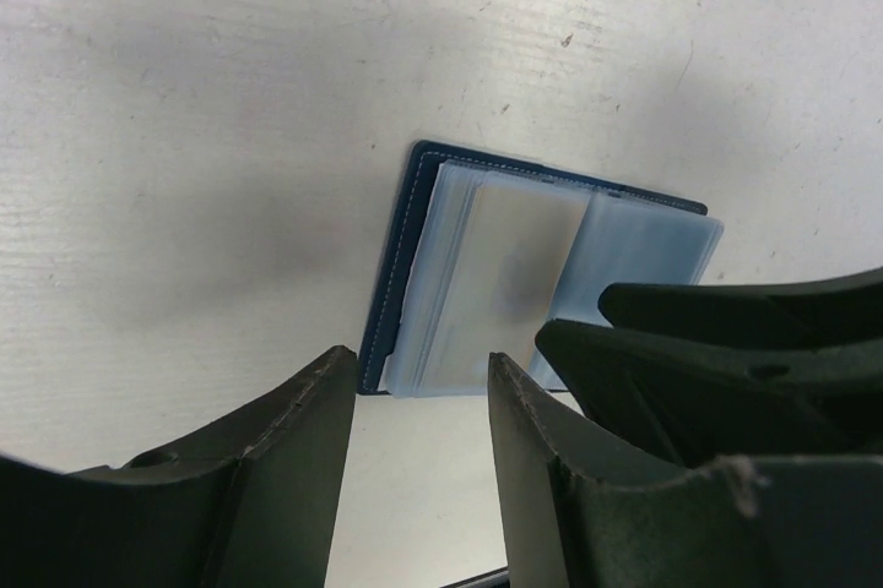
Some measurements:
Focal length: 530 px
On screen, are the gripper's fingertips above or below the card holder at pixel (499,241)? The gripper's fingertips appear below the card holder at pixel (499,241) in the photo.
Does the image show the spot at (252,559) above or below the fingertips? In the image, the spot at (252,559) is below the fingertips.
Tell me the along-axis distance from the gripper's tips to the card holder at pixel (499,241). Something like 2.7 in.
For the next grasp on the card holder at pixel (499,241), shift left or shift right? Right, I think.
